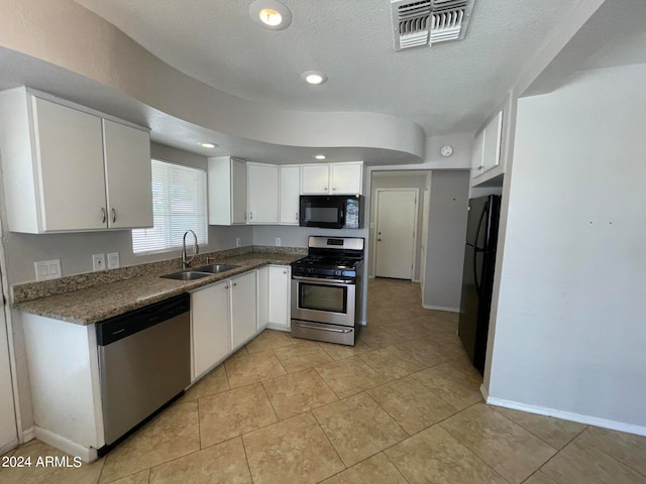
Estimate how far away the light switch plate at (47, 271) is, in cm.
173.3
